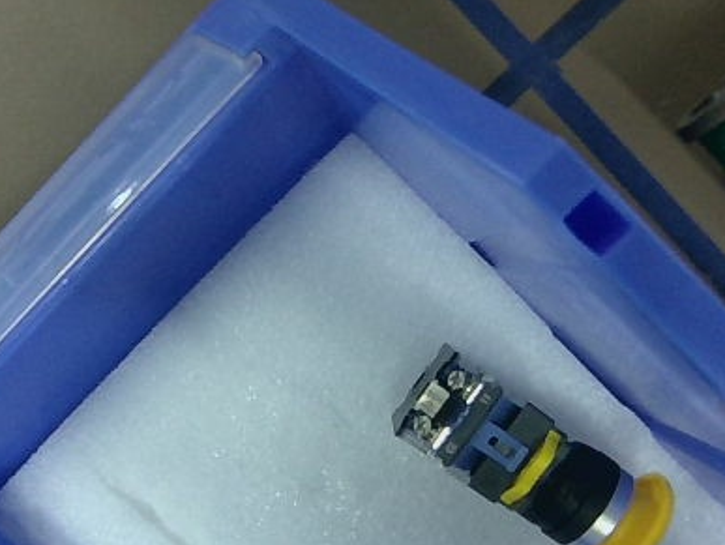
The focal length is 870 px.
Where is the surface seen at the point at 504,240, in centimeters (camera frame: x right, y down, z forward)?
(3.6, -0.8, 22.3)

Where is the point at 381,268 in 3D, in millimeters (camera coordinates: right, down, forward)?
(6, -1, 276)

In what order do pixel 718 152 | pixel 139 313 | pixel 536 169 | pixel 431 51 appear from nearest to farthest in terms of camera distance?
pixel 536 169, pixel 718 152, pixel 139 313, pixel 431 51

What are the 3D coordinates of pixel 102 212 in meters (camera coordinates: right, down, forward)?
(-0.070, -0.016, 0.234)

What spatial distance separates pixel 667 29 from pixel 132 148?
7.18 inches

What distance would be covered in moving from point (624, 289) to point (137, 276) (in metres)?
0.144

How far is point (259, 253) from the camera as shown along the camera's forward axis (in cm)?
27.5

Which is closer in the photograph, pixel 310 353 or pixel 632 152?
pixel 310 353

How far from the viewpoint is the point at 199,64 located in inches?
9.49

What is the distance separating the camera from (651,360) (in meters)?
0.196

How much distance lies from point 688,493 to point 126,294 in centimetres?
18.5

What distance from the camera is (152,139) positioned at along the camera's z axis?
0.236 metres

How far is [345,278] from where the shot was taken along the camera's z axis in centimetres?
27.5

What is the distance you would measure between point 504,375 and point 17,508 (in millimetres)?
164

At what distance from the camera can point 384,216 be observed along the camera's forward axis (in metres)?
0.275

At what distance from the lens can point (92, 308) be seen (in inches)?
9.74

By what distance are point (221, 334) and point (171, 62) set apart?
0.274 ft

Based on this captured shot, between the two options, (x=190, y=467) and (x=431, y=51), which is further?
(x=431, y=51)

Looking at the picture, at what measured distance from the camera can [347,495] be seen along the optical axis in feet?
0.901

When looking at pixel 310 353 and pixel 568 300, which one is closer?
pixel 568 300

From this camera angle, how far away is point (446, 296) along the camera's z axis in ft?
0.904

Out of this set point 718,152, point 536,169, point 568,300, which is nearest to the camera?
point 536,169

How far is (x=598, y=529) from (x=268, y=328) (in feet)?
0.379
